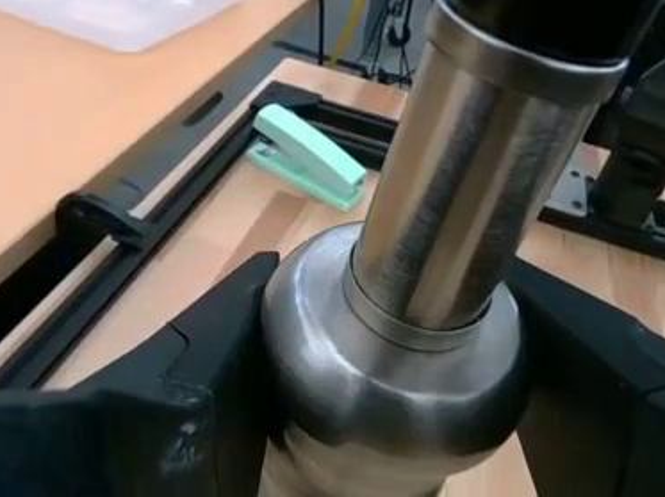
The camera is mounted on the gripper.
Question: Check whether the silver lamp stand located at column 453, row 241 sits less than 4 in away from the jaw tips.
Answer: yes

